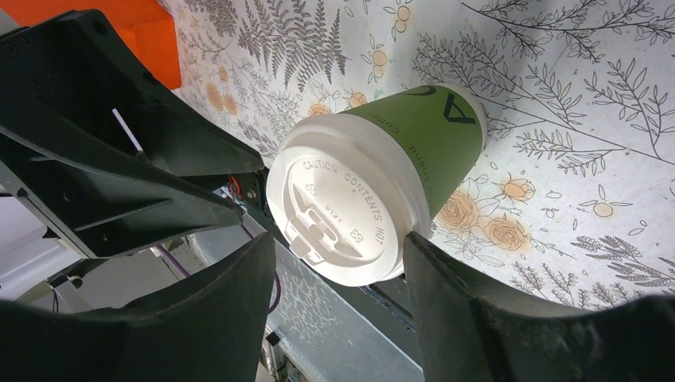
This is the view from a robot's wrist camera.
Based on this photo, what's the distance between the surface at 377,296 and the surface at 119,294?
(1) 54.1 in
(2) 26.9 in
1
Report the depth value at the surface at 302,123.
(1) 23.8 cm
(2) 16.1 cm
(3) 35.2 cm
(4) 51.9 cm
2
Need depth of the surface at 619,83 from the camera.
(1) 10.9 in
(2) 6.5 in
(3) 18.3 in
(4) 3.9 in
2
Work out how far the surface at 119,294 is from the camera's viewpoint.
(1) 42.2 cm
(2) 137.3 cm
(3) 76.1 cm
2
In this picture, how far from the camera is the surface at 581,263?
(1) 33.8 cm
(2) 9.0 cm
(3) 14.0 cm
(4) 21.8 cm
4
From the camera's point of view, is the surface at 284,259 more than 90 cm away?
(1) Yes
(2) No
2
